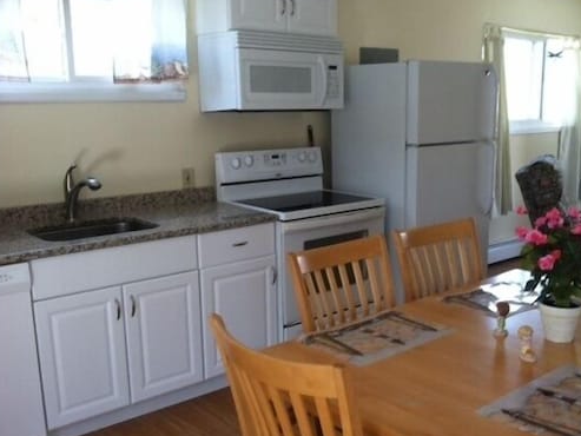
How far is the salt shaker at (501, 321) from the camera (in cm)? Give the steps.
Edge pixels: (502, 300), (501, 337)
True size: about 10.4 cm
Size in pixels = sqrt((502 - 501)^2 + (337 - 300)^2) = 37 px
Focal length: about 650 px
Depth = focal length * true size / size in pixels = 650 * 10.4 / 37 = 182.7 cm
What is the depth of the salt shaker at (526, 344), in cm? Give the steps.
Edge pixels: (524, 325), (528, 362)
True size: about 9.9 cm
Size in pixels = sqrt((528 - 524)^2 + (362 - 325)^2) = 37 px
Depth = focal length * true size / size in pixels = 650 * 9.9 / 37 = 173.9 cm
